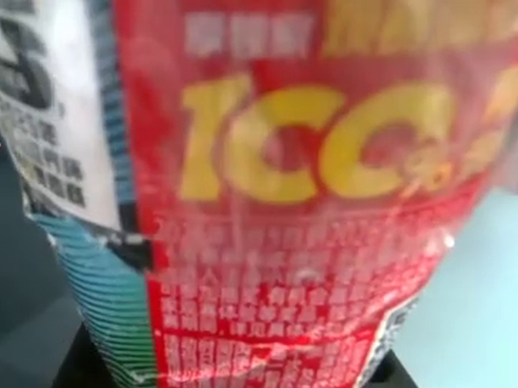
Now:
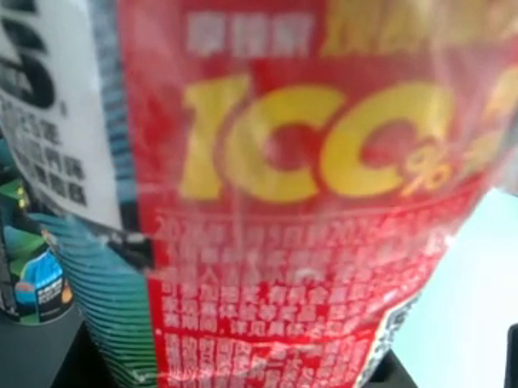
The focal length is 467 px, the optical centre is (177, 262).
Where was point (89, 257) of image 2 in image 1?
on the gripper
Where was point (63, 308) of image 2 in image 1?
hidden
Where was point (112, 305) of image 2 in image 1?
on the gripper
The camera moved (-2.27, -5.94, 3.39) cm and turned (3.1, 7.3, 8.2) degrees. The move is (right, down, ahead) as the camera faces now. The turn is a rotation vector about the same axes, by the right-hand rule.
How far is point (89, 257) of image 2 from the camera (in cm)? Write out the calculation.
In image 1: it moves with the camera, so can't triangulate
Depth by eye ≈ 5.5 cm
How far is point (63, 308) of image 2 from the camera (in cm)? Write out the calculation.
In image 1: hidden, so can't triangulate
Depth by eye ≈ 29.6 cm
